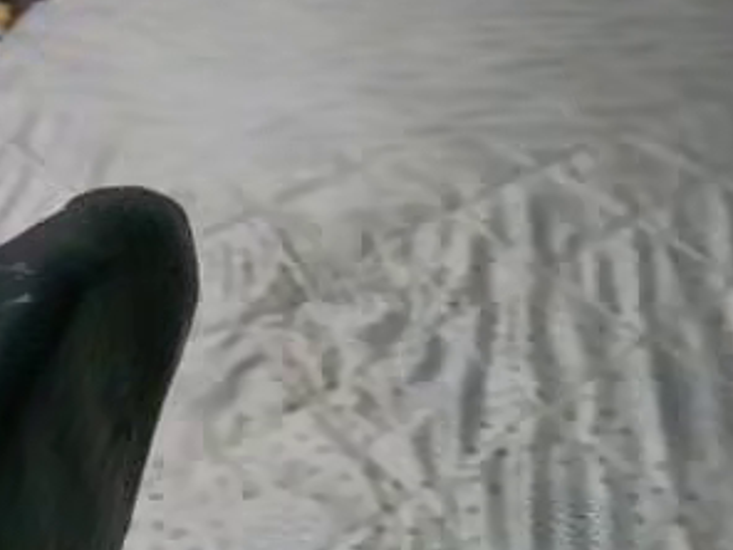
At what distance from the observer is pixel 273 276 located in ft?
2.259

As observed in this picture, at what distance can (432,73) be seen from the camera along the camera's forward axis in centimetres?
90.0

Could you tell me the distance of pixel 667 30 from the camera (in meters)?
0.951

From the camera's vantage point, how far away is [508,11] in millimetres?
1001

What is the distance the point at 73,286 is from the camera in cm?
7.8

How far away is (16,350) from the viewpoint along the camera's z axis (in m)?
0.071

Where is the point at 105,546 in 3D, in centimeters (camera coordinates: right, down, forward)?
(-2.1, 2.2, 8.7)

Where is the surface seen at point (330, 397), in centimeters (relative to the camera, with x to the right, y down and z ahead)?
(-1.9, 6.9, 59.6)

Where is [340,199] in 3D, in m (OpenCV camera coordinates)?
(-0.018, -0.056, 0.755)

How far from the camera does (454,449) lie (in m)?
0.559

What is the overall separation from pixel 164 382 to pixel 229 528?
0.443 metres

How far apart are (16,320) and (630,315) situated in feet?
1.949

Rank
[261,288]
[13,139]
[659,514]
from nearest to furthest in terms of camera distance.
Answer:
1. [659,514]
2. [261,288]
3. [13,139]

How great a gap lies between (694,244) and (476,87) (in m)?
0.267

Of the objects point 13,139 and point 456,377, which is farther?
point 13,139

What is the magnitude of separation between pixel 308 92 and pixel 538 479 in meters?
0.459

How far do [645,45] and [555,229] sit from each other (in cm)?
31.1

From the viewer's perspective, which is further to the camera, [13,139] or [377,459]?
[13,139]

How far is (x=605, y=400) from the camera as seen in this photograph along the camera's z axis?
580mm

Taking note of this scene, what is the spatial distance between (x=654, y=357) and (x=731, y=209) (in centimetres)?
18.0

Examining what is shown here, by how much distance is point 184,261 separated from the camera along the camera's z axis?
105 millimetres

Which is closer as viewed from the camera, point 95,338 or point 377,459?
point 95,338

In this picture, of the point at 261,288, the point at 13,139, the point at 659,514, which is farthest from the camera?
the point at 13,139
